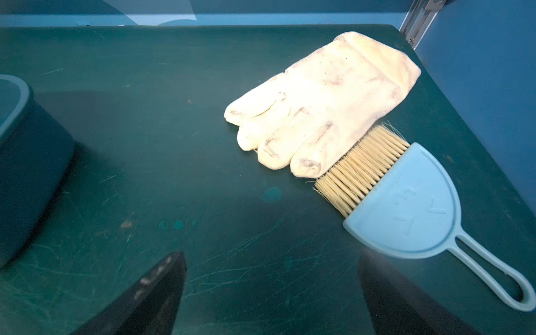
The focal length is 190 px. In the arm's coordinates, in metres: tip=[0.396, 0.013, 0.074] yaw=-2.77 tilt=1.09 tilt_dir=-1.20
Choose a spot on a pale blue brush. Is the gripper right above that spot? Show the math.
Pale blue brush: pixel (406, 214)
Going straight down, the gripper lands at: (272, 282)
Gap right in the picture ≈ 0.122 m
Gap up in the picture ≈ 0.050 m
Picture right, in the arm's axes = (cos(yaw), sin(yaw)) = (cos(-2.77), sin(-2.77)) = (-0.932, -0.363)
Picture up, in the arm's axes = (-sin(yaw), cos(yaw)) = (0.363, -0.932)
Move = gap right × picture right + gap up × picture up = 0.122 × (-0.932, -0.363) + 0.050 × (0.363, -0.932) = (-0.096, -0.091) m
Goal = tip + move = (0.396, 0.013) + (-0.096, -0.091) = (0.300, -0.078) m
Distance to move = √((-0.096)² + (-0.091)²) = 0.132 m
Lined up (within 0.02 m)? 0.132 ≥ 0.02, so no
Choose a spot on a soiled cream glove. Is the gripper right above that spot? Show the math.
Soiled cream glove: pixel (319, 98)
Going straight down, the gripper lands at: (272, 282)
Gap right in the picture ≈ 0.060 m
Gap up in the picture ≈ 0.189 m
Picture right, in the arm's axes = (cos(yaw), sin(yaw)) = (cos(-2.77), sin(-2.77)) = (-0.932, -0.363)
Picture up, in the arm's axes = (-sin(yaw), cos(yaw)) = (0.363, -0.932)
Move = gap right × picture right + gap up × picture up = 0.060 × (-0.932, -0.363) + 0.189 × (0.363, -0.932) = (0.013, -0.198) m
Goal = tip + move = (0.396, 0.013) + (0.013, -0.198) = (0.409, -0.185) m
Distance to move = √(0.013² + (-0.198)²) = 0.198 m
Lined up (within 0.02 m)? 0.198 ≥ 0.02, so no
